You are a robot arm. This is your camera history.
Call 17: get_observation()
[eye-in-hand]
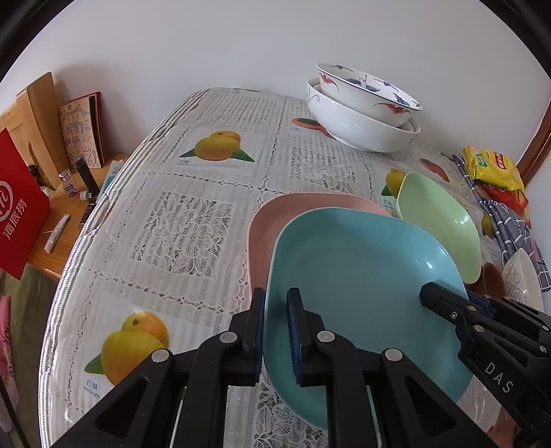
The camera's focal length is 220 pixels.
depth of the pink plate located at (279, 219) 0.176 meters
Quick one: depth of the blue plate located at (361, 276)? 0.148 meters
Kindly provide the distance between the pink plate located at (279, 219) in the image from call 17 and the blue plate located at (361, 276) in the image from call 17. 0.077 meters
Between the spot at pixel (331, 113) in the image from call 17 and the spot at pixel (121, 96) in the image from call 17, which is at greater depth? the spot at pixel (121, 96) in the image from call 17
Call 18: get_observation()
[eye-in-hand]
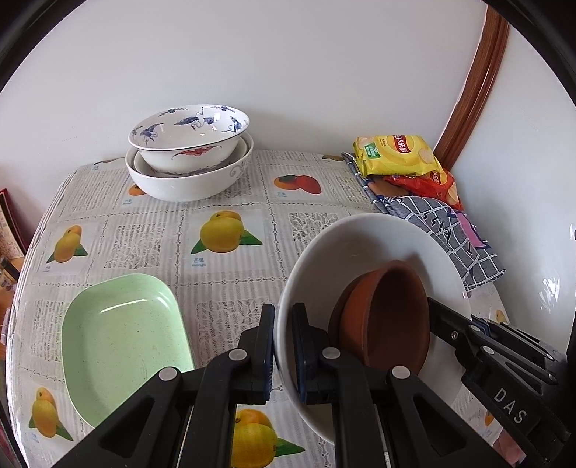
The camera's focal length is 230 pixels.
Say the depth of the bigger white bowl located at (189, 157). 0.245 meters
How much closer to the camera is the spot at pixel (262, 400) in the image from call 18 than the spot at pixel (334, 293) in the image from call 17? 0.078 meters
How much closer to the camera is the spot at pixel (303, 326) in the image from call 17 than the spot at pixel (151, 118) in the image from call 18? 0.206 meters
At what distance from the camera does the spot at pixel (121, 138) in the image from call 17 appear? 0.464 meters
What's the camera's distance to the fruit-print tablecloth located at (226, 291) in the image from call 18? 0.232 meters
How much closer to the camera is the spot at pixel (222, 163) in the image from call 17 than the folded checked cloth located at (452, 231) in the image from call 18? 0.117 meters
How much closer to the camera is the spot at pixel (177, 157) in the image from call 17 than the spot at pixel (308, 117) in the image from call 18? 0.197 meters
